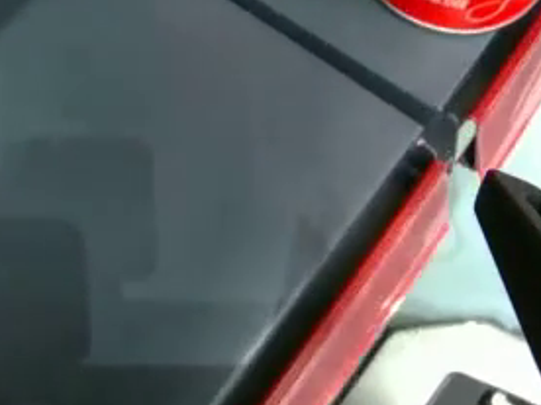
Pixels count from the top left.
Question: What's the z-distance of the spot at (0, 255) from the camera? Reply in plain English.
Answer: The z-distance from the camera to the spot at (0, 255) is 18.8 centimetres.

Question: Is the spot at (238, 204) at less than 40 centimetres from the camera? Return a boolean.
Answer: True

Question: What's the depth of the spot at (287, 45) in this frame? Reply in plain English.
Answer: The camera sees the spot at (287, 45) at a depth of 22.3 centimetres.

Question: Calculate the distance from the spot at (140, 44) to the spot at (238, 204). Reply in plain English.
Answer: Taking depth into account, the spot at (140, 44) and the spot at (238, 204) are 6.6 centimetres apart.

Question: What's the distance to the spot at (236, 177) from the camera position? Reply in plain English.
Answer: The camera is separated from the spot at (236, 177) by 20.5 centimetres.

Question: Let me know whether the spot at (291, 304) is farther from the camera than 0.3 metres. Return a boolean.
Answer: False

